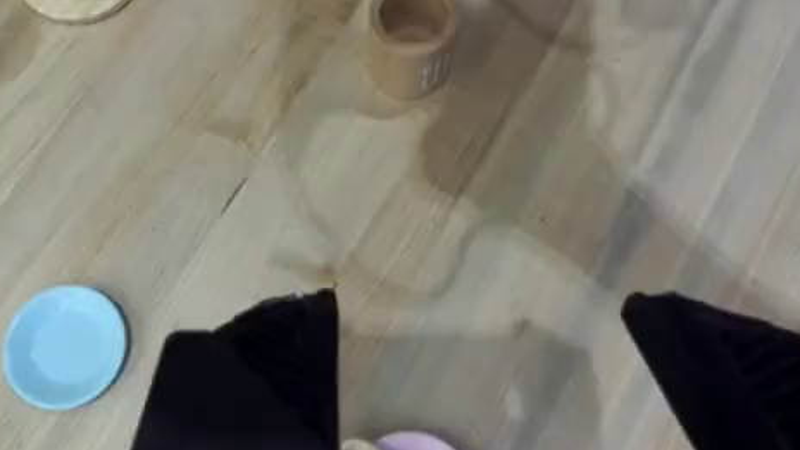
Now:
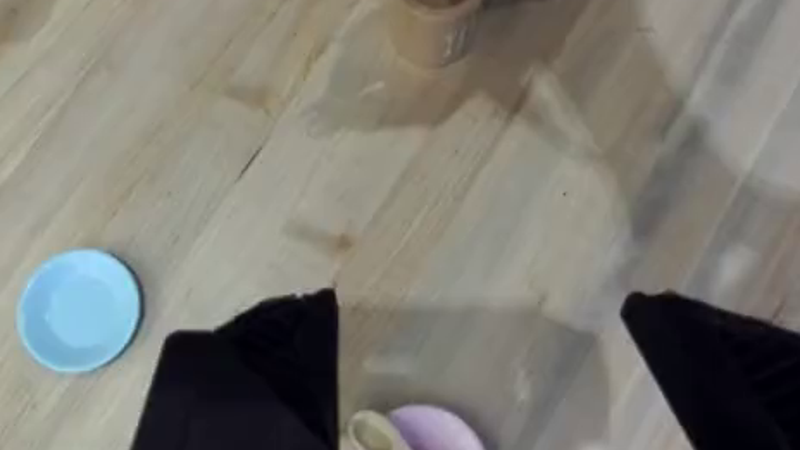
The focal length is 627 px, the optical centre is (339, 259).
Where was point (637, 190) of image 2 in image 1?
[612, 213]
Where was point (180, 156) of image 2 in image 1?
[164, 190]
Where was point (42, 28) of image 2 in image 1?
[26, 68]
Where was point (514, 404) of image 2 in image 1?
[501, 427]
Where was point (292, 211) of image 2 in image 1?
[276, 242]
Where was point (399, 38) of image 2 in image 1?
[376, 72]
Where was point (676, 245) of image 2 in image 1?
[652, 266]
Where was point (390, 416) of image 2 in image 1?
[378, 443]
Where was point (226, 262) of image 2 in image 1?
[212, 295]
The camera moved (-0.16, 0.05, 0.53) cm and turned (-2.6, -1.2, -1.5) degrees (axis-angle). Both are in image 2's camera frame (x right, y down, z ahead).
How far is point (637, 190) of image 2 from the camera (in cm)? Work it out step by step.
In image 1: (612, 213)
Lens distortion: small
Without the rotation = (612, 213) rotated by (2.6, 1.2, 1.5) degrees = (630, 191)
Parallax in x = 630 - 637 = -7 px, too small to triangulate
Depth ~ 40.7 cm
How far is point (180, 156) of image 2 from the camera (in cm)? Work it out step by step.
In image 1: (164, 190)
Lens distortion: small
Without the rotation = (164, 190) rotated by (2.6, 1.2, 1.5) degrees = (179, 157)
Parallax in x = 179 - 180 = -1 px, too small to triangulate
Depth ~ 42.7 cm
